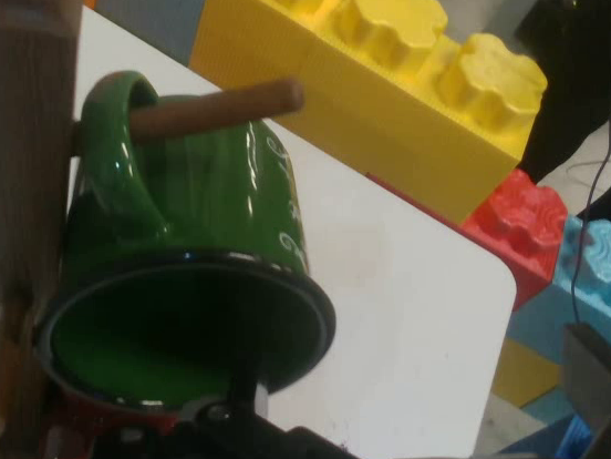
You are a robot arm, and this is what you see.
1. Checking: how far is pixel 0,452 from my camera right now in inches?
About 14.0 inches
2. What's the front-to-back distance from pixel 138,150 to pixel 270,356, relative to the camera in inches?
About 1.3 inches
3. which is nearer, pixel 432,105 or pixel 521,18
Pixel 432,105
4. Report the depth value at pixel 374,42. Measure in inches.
About 32.9 inches
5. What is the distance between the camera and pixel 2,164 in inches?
About 6.8 inches
